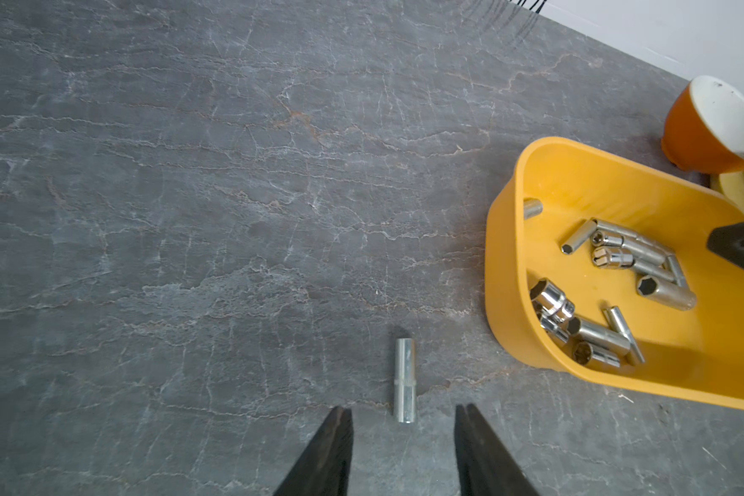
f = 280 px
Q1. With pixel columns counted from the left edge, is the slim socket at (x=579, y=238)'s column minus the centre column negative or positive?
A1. Positive

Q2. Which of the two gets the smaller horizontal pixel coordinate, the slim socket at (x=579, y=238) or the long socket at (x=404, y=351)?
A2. The long socket

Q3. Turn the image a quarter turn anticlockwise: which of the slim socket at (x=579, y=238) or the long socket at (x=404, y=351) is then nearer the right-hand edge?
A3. The long socket

